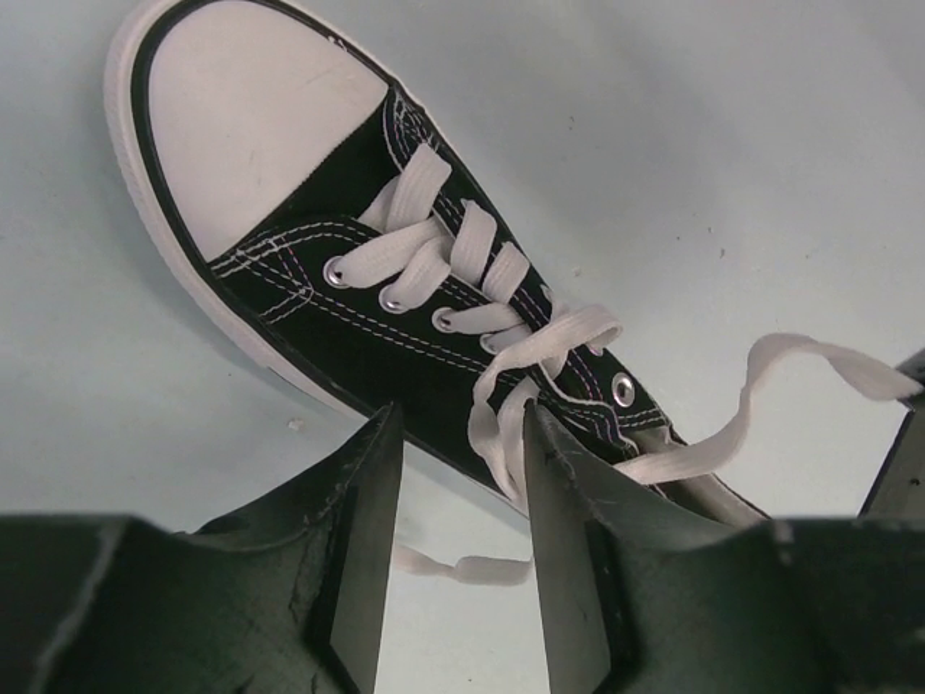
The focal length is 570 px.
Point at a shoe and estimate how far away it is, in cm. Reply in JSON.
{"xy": [307, 201], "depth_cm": 14.7}
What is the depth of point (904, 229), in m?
0.320
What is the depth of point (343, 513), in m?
0.080
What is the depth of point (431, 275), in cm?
15.3
